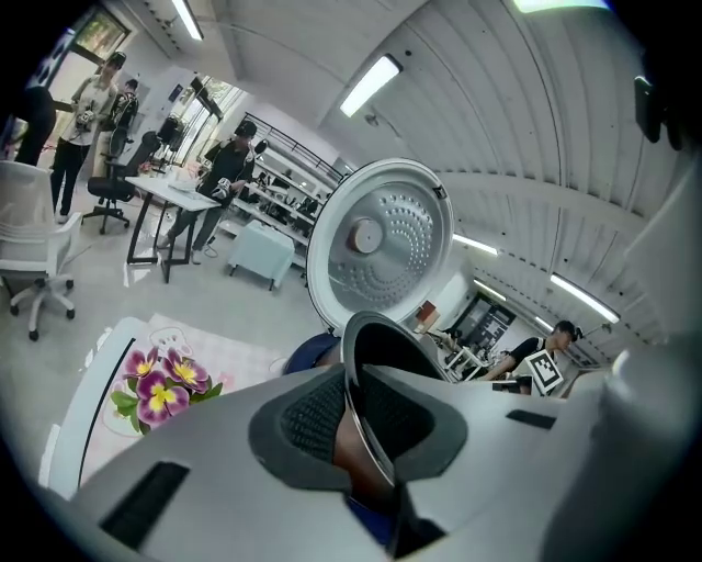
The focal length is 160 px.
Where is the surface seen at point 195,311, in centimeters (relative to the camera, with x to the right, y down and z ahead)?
(-127.2, 23.0, 108.8)

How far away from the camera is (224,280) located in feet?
5.381

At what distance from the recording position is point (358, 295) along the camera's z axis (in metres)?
0.253

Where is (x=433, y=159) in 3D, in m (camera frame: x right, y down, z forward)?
(1.306, -1.907, 2.049)

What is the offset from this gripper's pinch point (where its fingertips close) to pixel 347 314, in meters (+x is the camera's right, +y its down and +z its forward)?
(-0.011, -0.006, 0.143)

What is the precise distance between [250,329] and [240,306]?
311mm

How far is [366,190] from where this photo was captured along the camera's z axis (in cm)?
17.2

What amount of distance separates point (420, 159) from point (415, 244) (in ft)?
9.851

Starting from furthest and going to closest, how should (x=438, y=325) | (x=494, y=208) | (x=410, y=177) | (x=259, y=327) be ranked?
(x=438, y=325), (x=494, y=208), (x=259, y=327), (x=410, y=177)

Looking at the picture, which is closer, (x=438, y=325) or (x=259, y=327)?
(x=259, y=327)

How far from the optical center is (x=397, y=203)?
206 mm

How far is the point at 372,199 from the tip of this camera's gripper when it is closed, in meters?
0.173

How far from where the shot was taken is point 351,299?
250 mm

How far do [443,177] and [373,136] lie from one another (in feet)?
4.573

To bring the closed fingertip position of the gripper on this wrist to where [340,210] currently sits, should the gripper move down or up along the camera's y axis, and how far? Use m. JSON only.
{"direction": "up", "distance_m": 0.132}

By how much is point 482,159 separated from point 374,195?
2463mm

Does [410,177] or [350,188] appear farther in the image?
[410,177]

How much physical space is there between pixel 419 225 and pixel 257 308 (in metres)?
1.808

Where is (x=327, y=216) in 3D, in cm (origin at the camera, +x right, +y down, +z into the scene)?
(-2.2, -6.9, 16.5)

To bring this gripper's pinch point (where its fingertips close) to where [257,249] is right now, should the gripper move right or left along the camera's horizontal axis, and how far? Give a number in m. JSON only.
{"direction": "left", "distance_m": 1.052}

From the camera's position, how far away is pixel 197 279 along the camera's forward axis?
1.355 m

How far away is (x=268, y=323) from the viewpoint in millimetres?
1578

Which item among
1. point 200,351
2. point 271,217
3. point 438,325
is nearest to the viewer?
point 200,351

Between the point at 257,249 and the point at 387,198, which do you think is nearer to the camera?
the point at 387,198

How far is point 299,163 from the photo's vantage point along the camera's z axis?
2.620 meters

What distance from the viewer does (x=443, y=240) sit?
0.909 ft

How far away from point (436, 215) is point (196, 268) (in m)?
2.178
